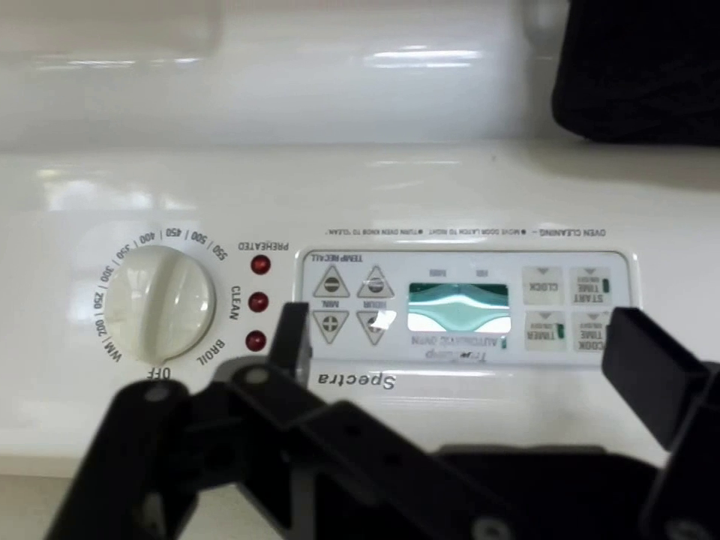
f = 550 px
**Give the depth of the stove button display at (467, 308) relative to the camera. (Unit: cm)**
Approx. 24.6 cm

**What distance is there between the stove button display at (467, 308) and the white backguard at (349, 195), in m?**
Approx. 0.076 m

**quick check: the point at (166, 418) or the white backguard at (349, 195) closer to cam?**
The point at (166, 418)

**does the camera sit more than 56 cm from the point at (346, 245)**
No

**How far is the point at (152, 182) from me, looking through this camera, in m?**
Approx. 0.270 m

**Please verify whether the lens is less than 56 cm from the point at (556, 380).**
Yes

